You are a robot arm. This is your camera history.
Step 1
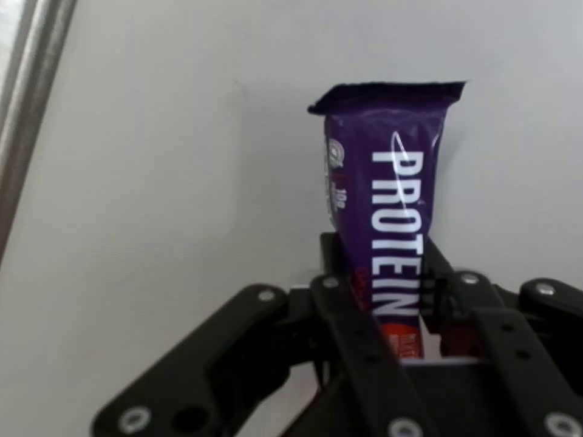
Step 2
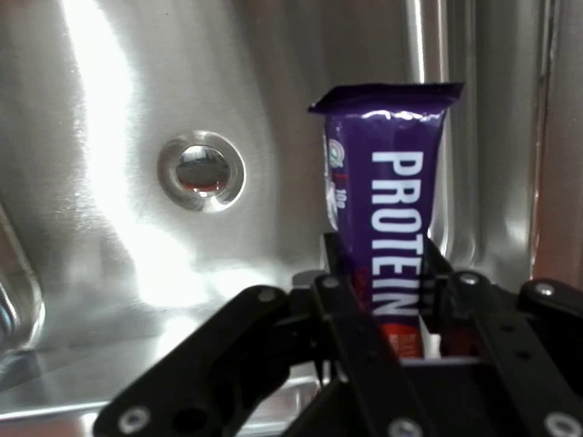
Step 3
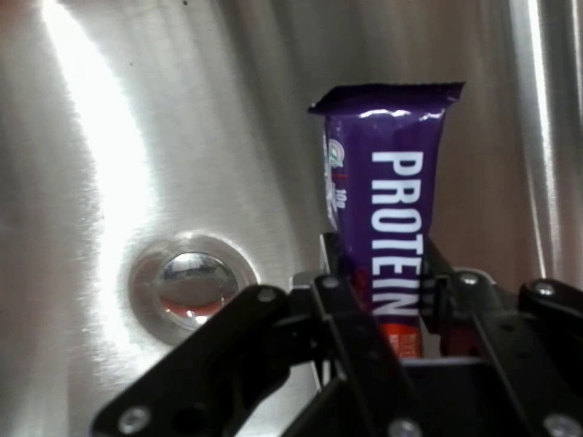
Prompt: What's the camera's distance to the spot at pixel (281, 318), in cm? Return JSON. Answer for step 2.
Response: {"estimate_cm": 12.0}

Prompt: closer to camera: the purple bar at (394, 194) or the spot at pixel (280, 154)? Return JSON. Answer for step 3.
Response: {"estimate": "purple bar at (394, 194)"}

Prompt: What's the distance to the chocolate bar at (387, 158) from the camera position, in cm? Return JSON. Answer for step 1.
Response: {"estimate_cm": 13.3}

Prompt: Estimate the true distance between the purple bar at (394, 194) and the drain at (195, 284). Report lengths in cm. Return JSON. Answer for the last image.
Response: {"estimate_cm": 13.5}

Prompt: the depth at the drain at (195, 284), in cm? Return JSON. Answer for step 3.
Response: {"estimate_cm": 23.3}

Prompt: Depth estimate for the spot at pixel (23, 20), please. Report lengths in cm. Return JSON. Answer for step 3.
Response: {"estimate_cm": 19.4}

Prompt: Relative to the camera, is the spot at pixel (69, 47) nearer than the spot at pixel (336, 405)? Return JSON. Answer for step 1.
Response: {"estimate": false}

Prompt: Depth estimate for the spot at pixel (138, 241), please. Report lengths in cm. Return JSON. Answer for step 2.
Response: {"estimate_cm": 37.6}

